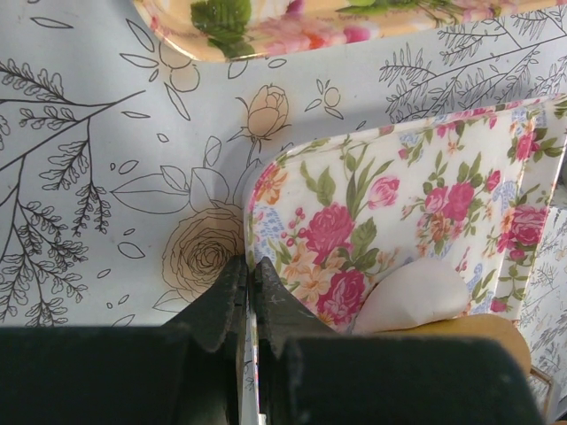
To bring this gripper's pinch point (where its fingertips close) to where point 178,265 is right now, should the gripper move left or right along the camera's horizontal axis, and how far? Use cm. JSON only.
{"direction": "left", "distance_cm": 2.5}

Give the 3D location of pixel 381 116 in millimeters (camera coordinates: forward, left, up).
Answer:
(167, -42, 41)

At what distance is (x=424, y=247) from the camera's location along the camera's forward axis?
21.1cm

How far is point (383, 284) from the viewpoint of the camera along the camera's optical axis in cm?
19.7

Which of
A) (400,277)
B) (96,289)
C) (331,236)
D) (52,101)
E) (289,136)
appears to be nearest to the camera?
(52,101)

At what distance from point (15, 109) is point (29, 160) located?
1.4 cm

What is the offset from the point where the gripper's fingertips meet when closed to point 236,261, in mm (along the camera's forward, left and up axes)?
(-17, 3, 3)

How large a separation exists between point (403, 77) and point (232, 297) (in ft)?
0.406

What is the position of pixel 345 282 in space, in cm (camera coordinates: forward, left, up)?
(18.5, -2.9, -3.4)

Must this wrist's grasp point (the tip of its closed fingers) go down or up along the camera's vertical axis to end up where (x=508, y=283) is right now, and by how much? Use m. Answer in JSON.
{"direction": "down", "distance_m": 0.028}

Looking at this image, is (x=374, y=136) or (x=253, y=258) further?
(x=374, y=136)

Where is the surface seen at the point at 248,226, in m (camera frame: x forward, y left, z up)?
(0.140, 0.013, -0.005)

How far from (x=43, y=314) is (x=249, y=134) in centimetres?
9.0

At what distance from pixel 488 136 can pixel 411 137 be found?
62mm

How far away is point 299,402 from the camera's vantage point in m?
0.031

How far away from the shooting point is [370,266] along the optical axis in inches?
7.51

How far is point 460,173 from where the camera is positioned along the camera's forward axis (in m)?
0.208

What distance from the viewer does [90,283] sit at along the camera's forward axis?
0.391ft

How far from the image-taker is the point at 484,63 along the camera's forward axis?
195mm

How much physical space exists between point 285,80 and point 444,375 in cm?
12.0

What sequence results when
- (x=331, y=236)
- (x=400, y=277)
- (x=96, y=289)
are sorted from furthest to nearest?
(x=400, y=277), (x=331, y=236), (x=96, y=289)

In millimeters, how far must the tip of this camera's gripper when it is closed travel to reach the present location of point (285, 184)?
34

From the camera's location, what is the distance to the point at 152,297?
0.437 ft

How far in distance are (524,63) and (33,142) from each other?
237 millimetres

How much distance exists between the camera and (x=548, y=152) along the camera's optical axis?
237 mm

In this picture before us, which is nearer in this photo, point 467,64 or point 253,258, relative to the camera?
point 253,258
